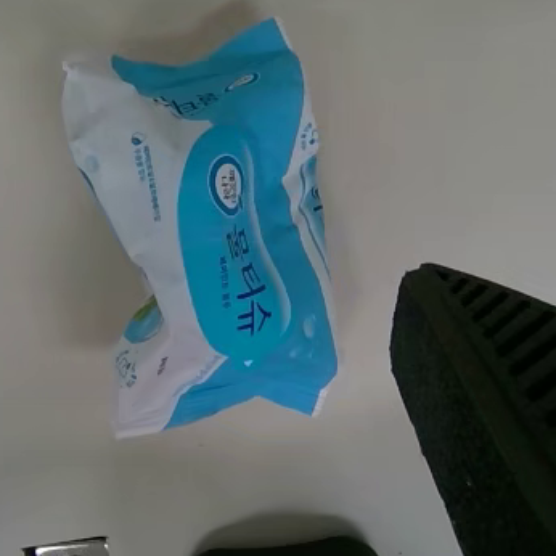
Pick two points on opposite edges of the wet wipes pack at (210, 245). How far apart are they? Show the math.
True size ≈ 12.8 cm
Endpoints: (181, 65), (237, 403)
Apparent size = √((237 - 181)² + (403 - 65)²) = 343 px
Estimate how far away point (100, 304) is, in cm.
26.1
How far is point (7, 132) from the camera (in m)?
0.248
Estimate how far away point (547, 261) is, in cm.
26.5
